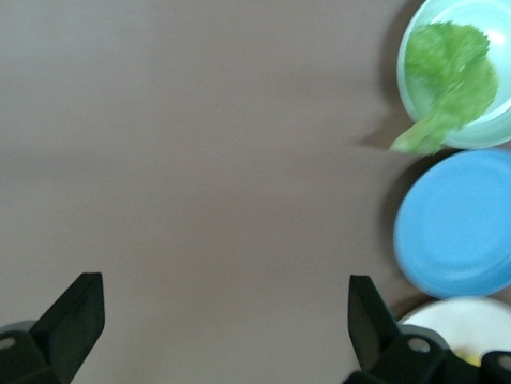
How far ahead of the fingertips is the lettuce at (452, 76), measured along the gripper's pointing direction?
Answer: About 323 millimetres.
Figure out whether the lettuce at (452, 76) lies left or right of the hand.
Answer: Right.
